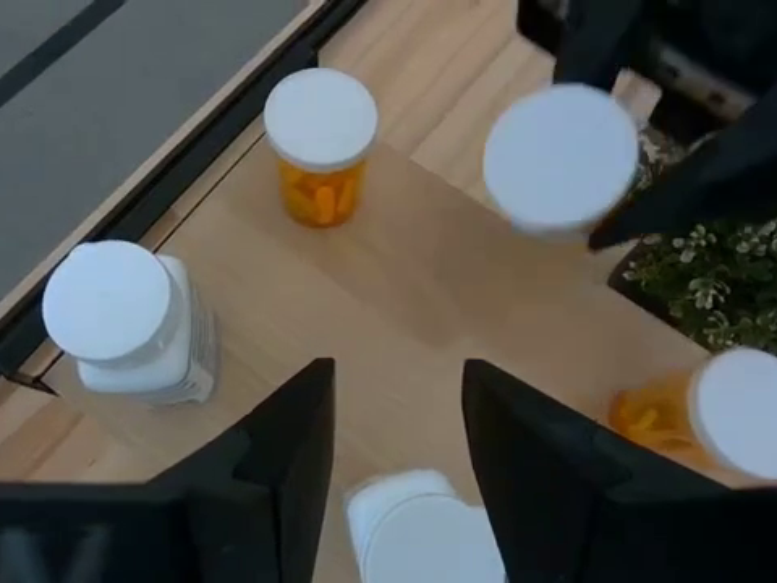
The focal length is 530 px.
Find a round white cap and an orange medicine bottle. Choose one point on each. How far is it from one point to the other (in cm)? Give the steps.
Round white cap: pixel (109, 285), depth ≈ 16.3 cm
Orange medicine bottle: pixel (321, 110), depth ≈ 20.8 cm
Offset across the image ≈ 9.5 cm
Depth offset = 20.8 − 16.3 = 4.5 cm
Distance = √(offset across the image² + depth offset²) = √(9.5² + 4.5²) = 10.5 cm
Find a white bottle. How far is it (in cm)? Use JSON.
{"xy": [127, 318], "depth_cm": 16.0}
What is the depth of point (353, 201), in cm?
25.1
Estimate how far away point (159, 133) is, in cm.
139.5
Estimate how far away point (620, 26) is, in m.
0.191
